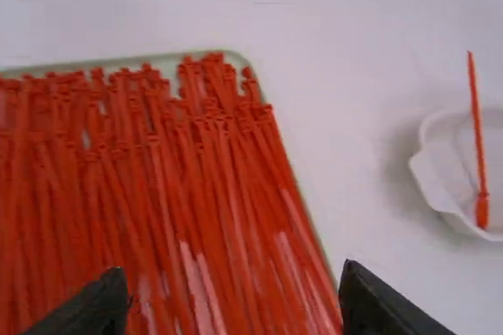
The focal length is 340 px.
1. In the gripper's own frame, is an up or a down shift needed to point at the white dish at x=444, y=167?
down
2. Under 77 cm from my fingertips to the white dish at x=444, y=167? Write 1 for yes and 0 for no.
1
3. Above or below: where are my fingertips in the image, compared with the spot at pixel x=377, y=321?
above
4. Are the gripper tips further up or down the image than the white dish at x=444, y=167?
down
